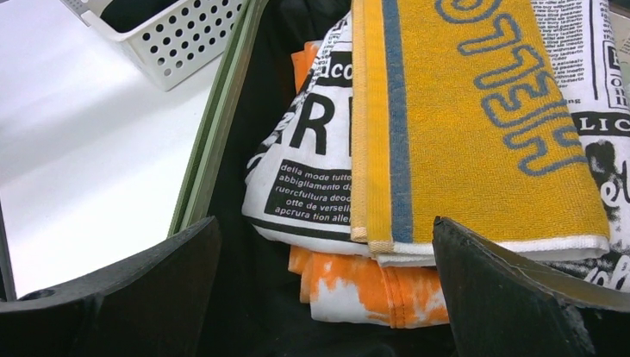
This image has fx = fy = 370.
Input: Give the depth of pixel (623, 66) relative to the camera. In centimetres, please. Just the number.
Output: 31
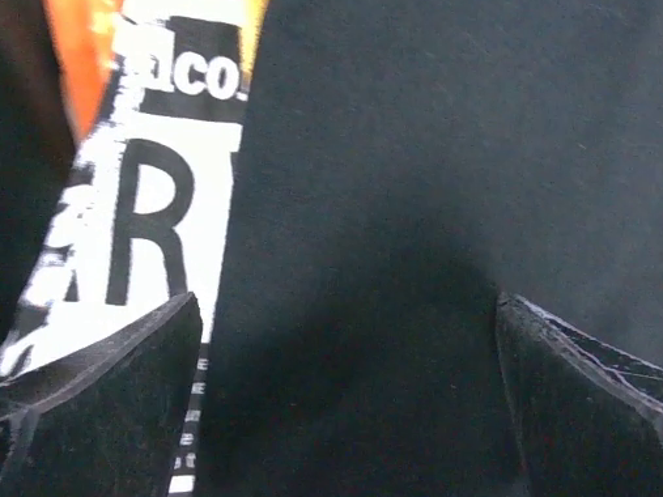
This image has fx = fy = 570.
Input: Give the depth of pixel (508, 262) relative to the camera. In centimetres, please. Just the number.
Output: 16
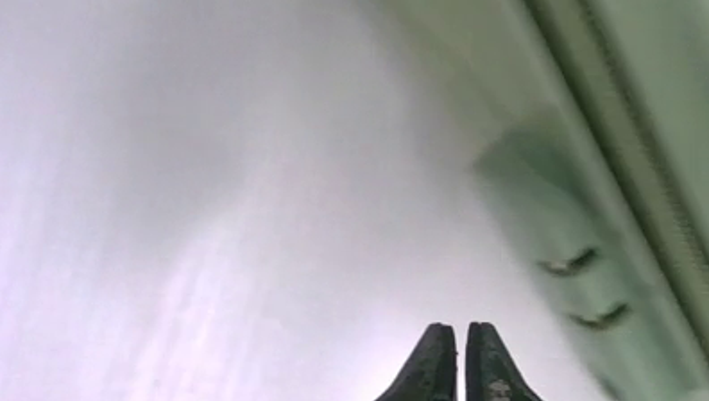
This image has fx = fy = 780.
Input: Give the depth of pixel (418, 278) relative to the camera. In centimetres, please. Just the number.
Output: 24
